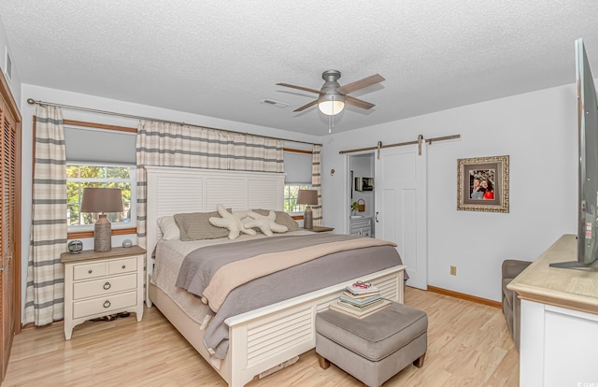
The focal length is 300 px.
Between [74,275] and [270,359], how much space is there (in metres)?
2.04

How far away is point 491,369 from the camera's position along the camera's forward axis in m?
2.29

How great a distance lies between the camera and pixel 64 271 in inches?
117

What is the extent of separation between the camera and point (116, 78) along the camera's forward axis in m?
2.86

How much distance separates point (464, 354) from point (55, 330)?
151 inches

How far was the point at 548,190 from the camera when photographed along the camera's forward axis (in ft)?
10.4

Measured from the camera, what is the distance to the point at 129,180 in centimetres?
367

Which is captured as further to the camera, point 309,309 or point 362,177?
point 362,177

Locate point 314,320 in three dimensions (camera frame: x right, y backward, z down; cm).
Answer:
(13, -244, 104)

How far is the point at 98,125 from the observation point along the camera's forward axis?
3.40m

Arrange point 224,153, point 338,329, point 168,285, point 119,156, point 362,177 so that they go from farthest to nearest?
point 362,177, point 224,153, point 119,156, point 168,285, point 338,329

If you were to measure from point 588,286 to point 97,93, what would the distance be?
420 centimetres

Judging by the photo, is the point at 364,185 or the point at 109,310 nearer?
the point at 109,310

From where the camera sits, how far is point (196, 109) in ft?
12.9

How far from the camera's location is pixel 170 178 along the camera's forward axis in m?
3.81

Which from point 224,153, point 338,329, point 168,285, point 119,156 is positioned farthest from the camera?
point 224,153

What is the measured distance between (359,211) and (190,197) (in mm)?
3775

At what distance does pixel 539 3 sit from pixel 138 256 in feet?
12.6

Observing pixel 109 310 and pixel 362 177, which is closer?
pixel 109 310

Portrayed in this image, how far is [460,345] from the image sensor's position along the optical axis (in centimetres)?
266

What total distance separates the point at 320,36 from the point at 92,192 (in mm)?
2586

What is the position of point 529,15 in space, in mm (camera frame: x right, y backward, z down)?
(1435, -1856, -1109)

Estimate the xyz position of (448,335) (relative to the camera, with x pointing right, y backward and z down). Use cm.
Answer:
(144, -286, 136)
